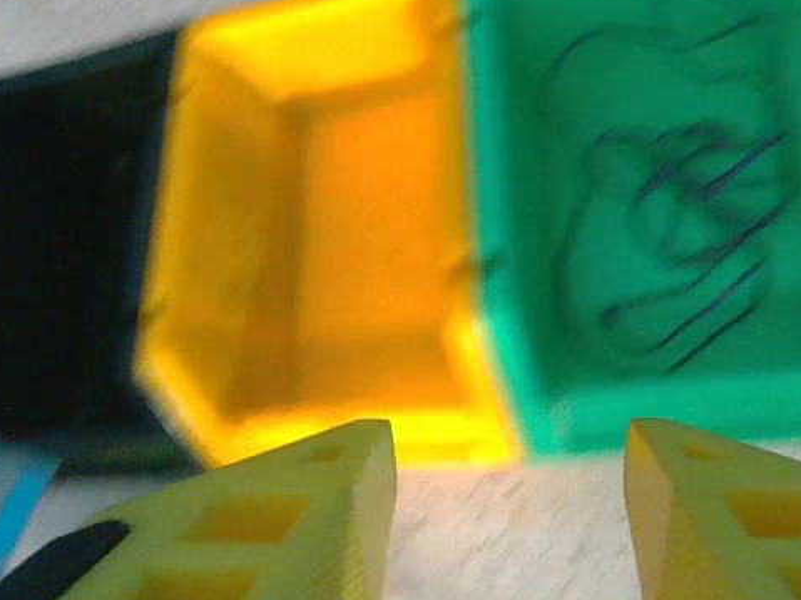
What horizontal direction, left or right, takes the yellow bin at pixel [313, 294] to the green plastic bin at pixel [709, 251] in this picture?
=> Right.
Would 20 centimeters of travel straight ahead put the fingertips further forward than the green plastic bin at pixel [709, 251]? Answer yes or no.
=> Yes.
